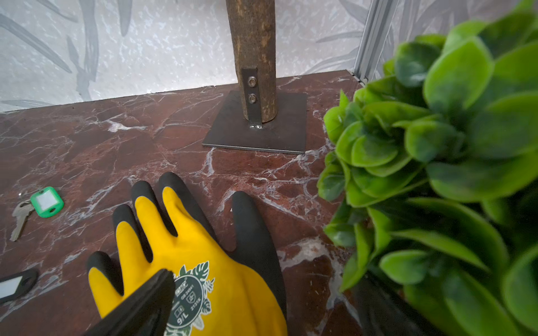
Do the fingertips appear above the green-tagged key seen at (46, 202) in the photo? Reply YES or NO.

NO.

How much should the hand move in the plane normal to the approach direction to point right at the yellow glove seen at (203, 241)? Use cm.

Left 4.6 cm, down 2.3 cm.

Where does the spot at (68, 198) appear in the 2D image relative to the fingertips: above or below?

Above.

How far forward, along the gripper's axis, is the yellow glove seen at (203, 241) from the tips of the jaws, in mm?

44 mm.

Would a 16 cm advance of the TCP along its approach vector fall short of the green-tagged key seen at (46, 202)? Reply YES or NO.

NO.

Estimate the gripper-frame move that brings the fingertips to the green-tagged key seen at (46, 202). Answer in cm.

Left 24.9 cm, down 4.0 cm, forward 11.3 cm.

